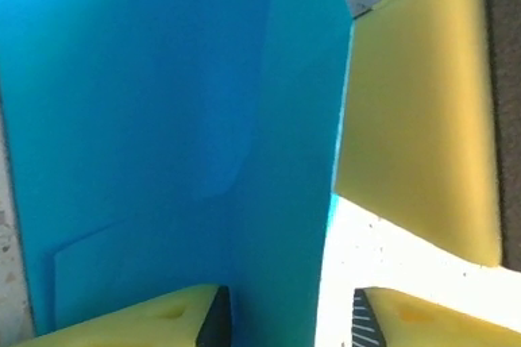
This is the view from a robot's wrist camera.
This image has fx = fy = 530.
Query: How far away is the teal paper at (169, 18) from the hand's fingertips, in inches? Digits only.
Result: 2.3
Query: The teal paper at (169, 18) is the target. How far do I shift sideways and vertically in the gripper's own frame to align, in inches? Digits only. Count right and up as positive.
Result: [-1.0, 1.7]
